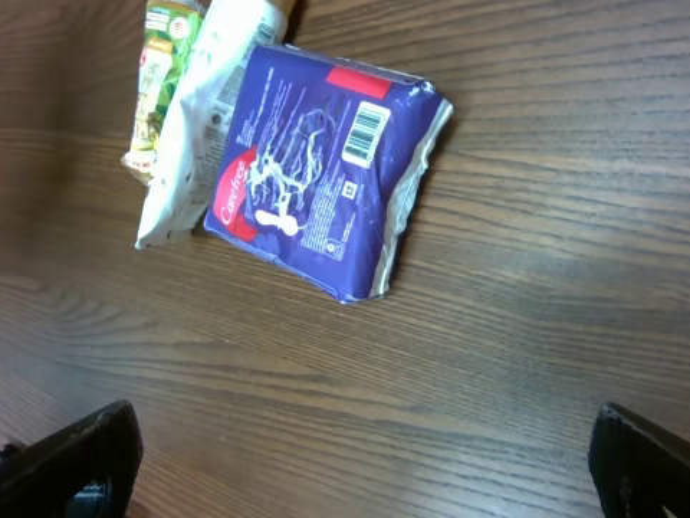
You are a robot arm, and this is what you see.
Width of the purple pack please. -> 4.9 in
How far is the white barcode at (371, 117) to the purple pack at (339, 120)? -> 0.7 in
